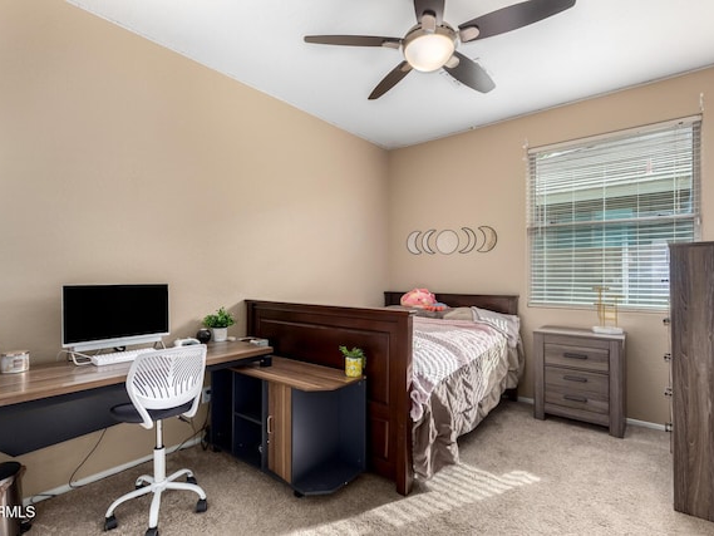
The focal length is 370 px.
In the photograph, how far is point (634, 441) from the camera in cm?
289

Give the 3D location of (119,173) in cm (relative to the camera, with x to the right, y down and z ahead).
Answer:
(-158, -63, 239)

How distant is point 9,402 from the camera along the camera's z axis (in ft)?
4.90

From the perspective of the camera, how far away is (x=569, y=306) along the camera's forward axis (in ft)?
11.7

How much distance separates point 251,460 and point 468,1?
3196mm

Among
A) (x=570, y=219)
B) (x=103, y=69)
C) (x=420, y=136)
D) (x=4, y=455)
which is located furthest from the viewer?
(x=420, y=136)

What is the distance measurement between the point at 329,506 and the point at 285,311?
1329mm

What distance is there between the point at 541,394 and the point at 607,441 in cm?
55

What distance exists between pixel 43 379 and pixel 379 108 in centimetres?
336

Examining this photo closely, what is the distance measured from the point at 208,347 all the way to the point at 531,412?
2.93m

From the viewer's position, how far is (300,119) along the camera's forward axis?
366 cm

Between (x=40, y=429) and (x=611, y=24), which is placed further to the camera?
(x=611, y=24)

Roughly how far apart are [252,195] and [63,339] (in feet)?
5.76

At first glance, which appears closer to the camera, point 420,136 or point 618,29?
point 618,29

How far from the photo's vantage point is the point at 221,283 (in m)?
2.94

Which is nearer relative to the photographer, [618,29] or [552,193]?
[618,29]

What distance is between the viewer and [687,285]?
1998 mm

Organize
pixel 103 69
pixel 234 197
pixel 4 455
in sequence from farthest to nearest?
pixel 234 197, pixel 103 69, pixel 4 455

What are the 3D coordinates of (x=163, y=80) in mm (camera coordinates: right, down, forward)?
(-1400, -1351, 2601)

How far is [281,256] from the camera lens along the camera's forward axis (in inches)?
136

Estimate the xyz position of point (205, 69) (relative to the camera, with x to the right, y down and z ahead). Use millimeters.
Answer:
(-1200, -1561, 2843)

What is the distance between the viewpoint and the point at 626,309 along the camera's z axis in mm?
3287

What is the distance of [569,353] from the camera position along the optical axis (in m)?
3.16
